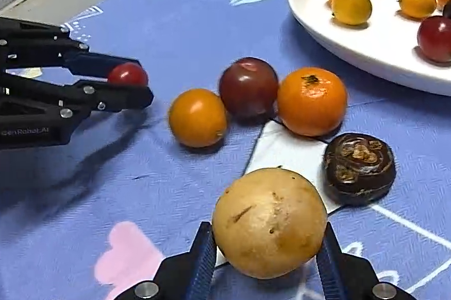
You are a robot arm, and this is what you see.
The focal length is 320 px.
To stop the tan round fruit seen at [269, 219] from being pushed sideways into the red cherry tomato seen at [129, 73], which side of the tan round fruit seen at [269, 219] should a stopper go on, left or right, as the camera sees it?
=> left
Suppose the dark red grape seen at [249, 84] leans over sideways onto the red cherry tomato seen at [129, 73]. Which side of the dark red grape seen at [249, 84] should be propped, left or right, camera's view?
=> left
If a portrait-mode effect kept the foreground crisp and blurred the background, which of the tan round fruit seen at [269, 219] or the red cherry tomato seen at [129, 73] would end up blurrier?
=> the red cherry tomato
